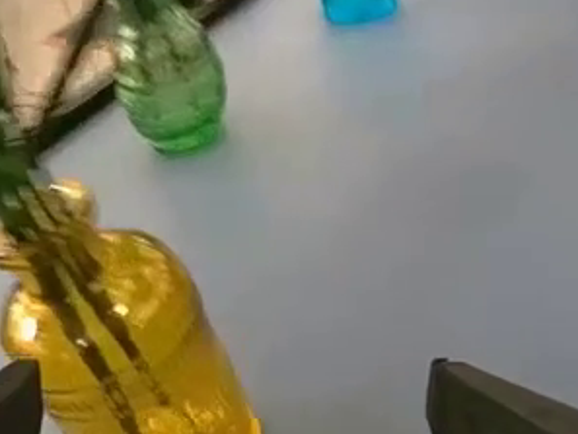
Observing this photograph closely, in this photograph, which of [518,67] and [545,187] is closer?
[545,187]

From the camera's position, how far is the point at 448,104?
0.423 m

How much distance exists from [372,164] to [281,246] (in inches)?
3.25

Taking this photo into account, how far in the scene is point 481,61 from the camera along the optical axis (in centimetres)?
45.9

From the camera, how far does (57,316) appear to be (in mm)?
173

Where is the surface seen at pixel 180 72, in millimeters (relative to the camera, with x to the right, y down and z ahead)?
(-70, -91, 405)

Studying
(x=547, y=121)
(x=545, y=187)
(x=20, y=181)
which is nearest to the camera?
(x=20, y=181)

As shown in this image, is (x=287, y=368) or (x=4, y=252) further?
(x=287, y=368)

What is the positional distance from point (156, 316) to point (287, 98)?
318 mm

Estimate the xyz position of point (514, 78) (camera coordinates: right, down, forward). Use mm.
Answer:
(137, -85, 431)

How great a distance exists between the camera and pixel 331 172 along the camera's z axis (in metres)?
0.387

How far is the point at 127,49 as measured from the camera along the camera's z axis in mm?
401

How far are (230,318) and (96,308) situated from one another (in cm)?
13.5

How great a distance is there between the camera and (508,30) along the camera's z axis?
0.486 metres

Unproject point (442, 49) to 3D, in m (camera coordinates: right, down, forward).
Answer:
(0.105, -0.117, 0.484)

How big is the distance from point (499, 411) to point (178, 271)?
0.121 metres

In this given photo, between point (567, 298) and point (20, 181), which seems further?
point (567, 298)

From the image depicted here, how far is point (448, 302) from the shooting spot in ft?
0.948

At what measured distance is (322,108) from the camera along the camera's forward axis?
453mm

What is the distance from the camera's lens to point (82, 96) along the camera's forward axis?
53.1cm

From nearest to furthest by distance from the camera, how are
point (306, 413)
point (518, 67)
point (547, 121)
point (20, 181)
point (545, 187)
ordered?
point (20, 181) → point (306, 413) → point (545, 187) → point (547, 121) → point (518, 67)

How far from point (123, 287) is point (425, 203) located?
208 mm

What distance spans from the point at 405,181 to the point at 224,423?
19.9cm
